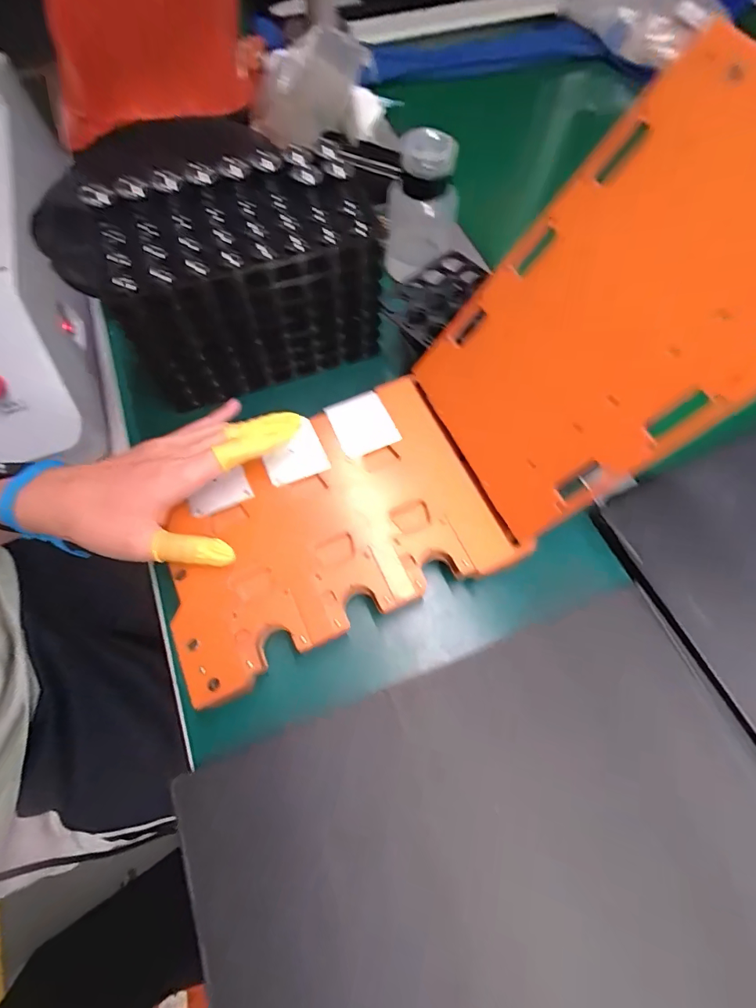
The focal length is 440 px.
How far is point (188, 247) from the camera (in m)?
0.302
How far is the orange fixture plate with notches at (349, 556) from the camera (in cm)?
31.4
